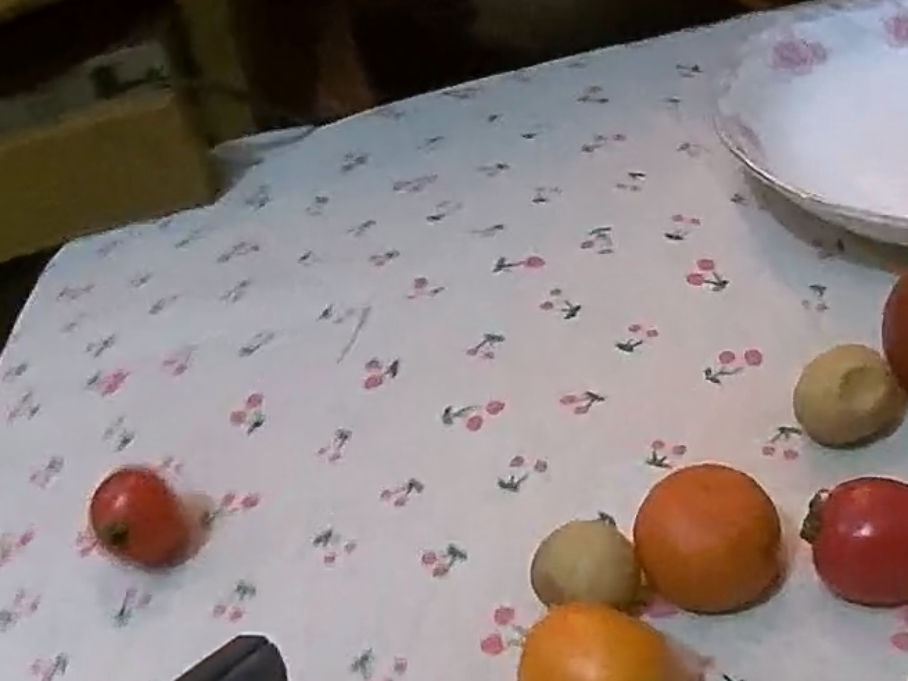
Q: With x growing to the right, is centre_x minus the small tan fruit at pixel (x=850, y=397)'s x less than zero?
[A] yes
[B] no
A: [A]
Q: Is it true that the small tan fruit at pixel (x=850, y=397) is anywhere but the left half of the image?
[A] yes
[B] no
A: [A]
